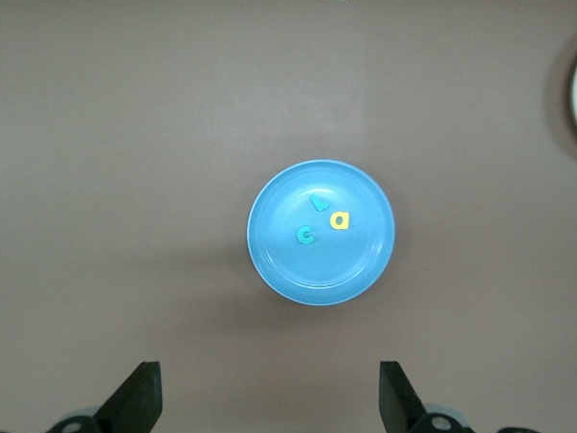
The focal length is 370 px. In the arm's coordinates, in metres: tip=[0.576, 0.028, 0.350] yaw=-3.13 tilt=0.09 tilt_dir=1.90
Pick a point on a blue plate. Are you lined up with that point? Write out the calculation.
Blue plate: pixel (322, 230)
Spot straight below the gripper: (280, 230)
Gap right in the image ≈ 0.058 m
Gap up in the image ≈ -0.001 m
Image right, in the arm's axes = (cos(yaw), sin(yaw)) = (cos(-3.13), sin(-3.13)) = (-1.000, -0.012)
Image up, in the arm's axes = (-sin(yaw), cos(yaw)) = (0.012, -1.000)
Move = gap right × image right + gap up × image up = 0.058 × (-1.000, -0.012) + (-0.001) × (0.012, -1.000) = (-0.058, 0.000) m
New position = tip + move = (0.576, 0.028) + (-0.058, 0.000) = (0.518, 0.028) m
Distance to move = √((-0.058)² + 0.000²) = 0.058 m
Lined up (within 0.02 m)? 0.058 ≥ 0.02, so no
